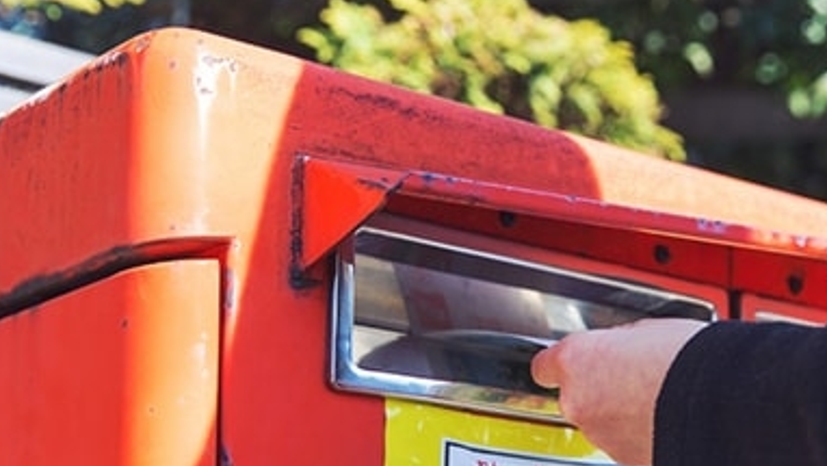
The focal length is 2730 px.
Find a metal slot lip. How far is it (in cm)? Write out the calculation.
Position in the image: (470, 319)
Endpoints: (336, 319), (709, 319)
Span in pixels = 709 - 336 = 373 px
Real span ≈ 21.3 cm
Depth = focal length · real span / span in pixels = 2730 · 21.3 / 373 = 155.9 cm
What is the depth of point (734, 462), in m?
1.218
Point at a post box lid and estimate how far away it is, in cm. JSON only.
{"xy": [245, 176], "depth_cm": 149.5}
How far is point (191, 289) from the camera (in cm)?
146.9
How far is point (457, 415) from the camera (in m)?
1.553
